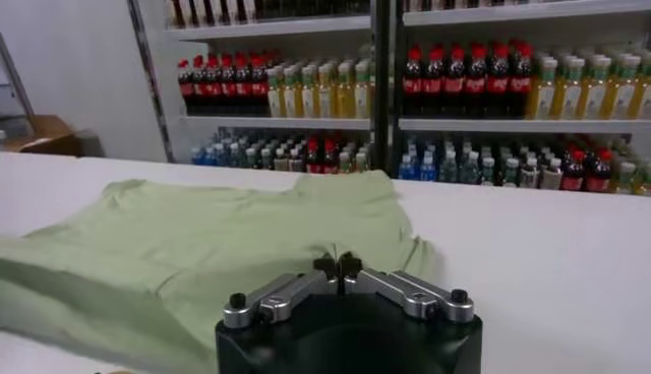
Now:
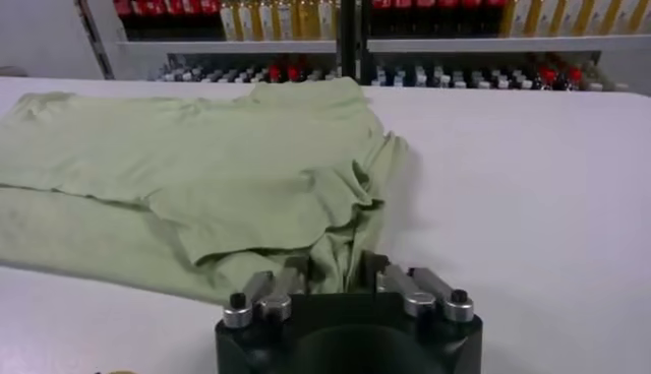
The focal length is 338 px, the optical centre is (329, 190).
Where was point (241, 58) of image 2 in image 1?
[283, 130]
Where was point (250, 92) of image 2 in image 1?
[295, 184]
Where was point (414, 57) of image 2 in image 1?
[443, 133]
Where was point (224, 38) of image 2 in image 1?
[270, 115]
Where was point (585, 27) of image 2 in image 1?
[611, 112]
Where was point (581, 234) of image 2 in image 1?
[587, 351]
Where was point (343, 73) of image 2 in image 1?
[376, 149]
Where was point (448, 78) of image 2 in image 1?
[476, 155]
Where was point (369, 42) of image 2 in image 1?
[401, 121]
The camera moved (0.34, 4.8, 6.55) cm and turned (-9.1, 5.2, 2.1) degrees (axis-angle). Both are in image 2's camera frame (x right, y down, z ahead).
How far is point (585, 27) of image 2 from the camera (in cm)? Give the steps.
In image 1: (611, 112)
Lens distortion: small
Corrected for the turn = (611, 112) rotated by (9.1, -5.2, -2.1) degrees = (571, 51)
Parallax in y = 51 − 27 = 24 px
Pixels from centre = 51 − 190 = -139 px
Depth = (focal length × move down − pixels from centre × move ahead) ÷ parallax = (338 × 4.8 − (-139) × 6.55) ÷ 24 = (1622.4 − (-910.45)) ÷ 24 = 2532.85 ÷ 24 = 105.5 cm
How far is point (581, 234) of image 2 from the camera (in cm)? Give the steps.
In image 1: (587, 351)
Lens distortion: small
Corrected for the turn = (587, 351) rotated by (9.1, -5.2, -2.1) degrees = (533, 274)
Parallax in x = 533 − 581 = -48 px
Pixels from centre = 533 − 329 = 204 px
Depth = (focal length × move right − pixels from centre × move ahead) ÷ parallax = (338 × 0.34 − 204 × 6.55) ÷ (-48) = (114.92 − 1336.2) ÷ (-48) = -1221.28 ÷ (-48) = 25.4 cm
